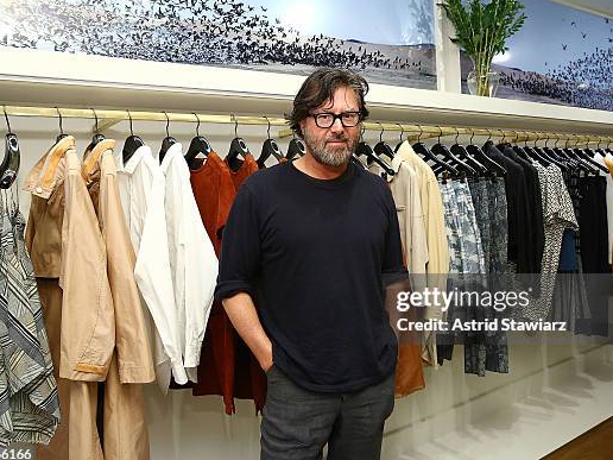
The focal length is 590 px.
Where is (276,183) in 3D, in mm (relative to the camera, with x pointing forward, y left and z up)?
(1579, 81, 124)

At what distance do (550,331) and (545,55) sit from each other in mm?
1735

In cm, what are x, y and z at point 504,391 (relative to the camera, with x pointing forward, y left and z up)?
(331, -111, -91)

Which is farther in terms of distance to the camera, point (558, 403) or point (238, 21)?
point (558, 403)

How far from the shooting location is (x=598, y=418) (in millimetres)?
3120

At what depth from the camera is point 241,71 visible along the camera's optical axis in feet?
6.22

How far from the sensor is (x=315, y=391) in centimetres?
155

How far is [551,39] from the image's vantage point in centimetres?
370

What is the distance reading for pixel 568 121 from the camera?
116 inches

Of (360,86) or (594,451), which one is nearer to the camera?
(360,86)

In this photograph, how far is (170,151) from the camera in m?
1.80

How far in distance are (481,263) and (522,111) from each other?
833mm

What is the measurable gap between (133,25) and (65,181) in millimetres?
872

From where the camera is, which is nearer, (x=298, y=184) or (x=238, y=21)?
(x=298, y=184)

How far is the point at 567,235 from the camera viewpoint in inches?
104

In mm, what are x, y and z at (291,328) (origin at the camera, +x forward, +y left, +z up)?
(1579, 39, -263)

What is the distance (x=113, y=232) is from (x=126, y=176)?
21cm

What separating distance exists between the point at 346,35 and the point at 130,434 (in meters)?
1.97

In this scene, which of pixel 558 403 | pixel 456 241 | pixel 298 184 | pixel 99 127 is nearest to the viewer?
pixel 298 184

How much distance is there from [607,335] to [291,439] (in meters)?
3.05

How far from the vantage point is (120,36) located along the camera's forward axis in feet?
7.10

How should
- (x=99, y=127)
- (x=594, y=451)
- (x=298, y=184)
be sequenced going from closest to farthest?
(x=298, y=184)
(x=99, y=127)
(x=594, y=451)

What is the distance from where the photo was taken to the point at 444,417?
3037mm
